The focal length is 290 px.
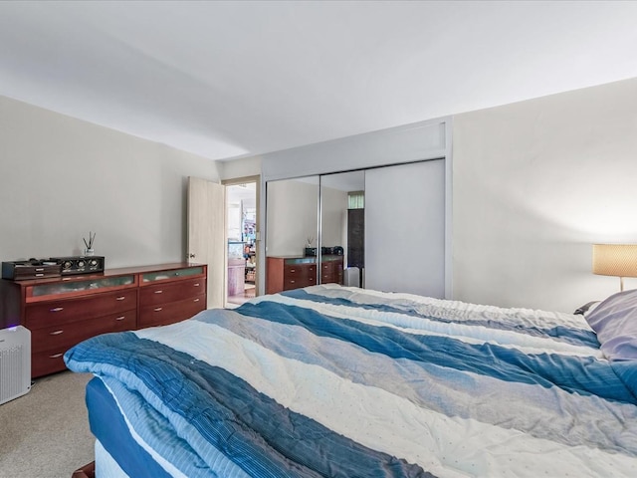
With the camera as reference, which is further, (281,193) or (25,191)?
(281,193)

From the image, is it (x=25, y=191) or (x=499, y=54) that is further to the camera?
(x=25, y=191)

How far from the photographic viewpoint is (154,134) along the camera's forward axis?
142 inches

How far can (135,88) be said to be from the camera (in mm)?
2459

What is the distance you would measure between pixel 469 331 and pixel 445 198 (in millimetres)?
1902

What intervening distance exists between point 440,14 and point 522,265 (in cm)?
220

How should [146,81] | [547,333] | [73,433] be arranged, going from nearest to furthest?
1. [547,333]
2. [73,433]
3. [146,81]

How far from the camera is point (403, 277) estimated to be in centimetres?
337

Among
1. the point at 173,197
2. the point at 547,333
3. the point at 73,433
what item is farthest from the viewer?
the point at 173,197

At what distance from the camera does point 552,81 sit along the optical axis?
234cm

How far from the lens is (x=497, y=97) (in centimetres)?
262

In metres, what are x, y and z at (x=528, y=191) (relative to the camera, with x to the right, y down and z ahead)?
(1.92, -0.43, 2.66)

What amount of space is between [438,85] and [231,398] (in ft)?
8.80

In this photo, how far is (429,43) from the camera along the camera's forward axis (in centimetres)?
190

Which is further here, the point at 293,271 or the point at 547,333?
the point at 293,271

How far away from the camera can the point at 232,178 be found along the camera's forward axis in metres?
4.84

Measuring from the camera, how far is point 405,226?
3371mm

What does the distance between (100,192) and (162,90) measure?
1.64 metres

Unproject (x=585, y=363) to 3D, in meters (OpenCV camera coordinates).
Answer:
(1.01, 0.47, 1.09)

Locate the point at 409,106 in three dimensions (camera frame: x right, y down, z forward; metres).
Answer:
(0.89, -1.29, 2.81)

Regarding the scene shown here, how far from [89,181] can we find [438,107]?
3.82m

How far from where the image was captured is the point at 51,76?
229cm

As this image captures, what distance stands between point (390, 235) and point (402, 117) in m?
1.31
